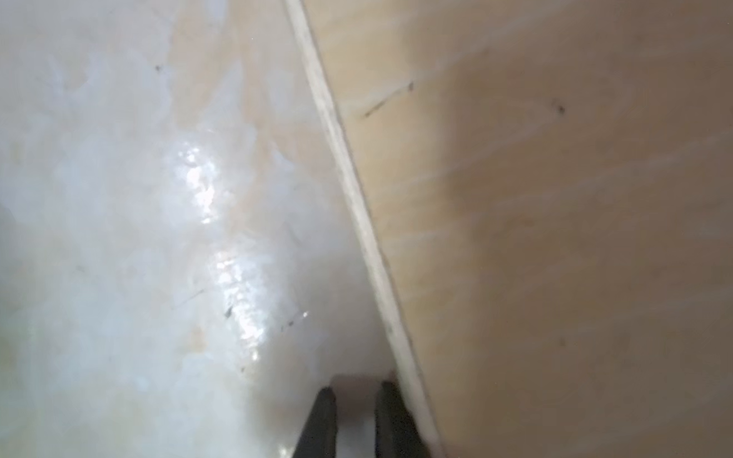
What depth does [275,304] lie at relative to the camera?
9.7cm

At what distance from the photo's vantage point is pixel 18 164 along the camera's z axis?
9.0cm

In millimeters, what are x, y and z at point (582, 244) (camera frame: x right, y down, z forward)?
(48, 3, 86)

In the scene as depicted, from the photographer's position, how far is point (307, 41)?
82mm

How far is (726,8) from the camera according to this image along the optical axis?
0.080 meters

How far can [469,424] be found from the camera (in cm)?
9.0

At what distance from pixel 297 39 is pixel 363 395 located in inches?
3.35

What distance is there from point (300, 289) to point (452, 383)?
4.1 cm

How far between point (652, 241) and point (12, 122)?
0.155 metres

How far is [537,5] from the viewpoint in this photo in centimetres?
7.9

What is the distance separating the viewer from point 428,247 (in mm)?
85

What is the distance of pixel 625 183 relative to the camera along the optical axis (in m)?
0.084

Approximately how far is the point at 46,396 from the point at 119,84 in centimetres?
8.0

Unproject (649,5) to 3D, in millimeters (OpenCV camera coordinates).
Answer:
(60, -45, 79)

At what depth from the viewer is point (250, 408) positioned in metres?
0.101

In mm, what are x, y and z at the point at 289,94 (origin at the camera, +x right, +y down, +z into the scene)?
(-19, -31, 89)
